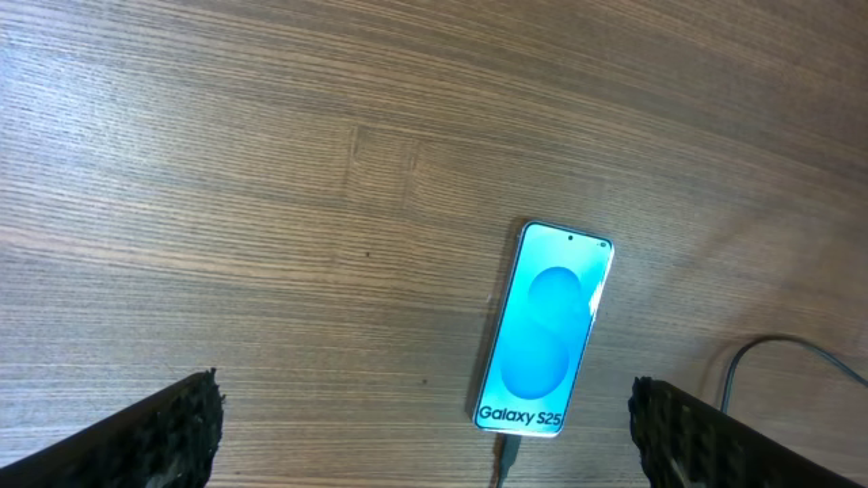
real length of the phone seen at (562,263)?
14.7 cm

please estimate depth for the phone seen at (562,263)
29.5 cm

